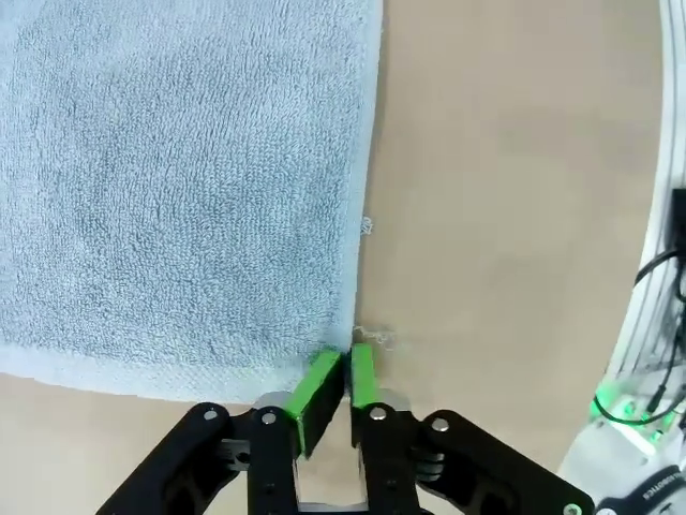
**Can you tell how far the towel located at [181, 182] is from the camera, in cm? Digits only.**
12.8

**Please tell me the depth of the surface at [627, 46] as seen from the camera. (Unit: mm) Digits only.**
126

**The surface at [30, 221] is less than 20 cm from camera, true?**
yes

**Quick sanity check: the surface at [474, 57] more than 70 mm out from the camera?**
yes

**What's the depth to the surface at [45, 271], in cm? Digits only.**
13.0

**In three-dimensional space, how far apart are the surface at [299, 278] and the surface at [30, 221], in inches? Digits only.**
4.6

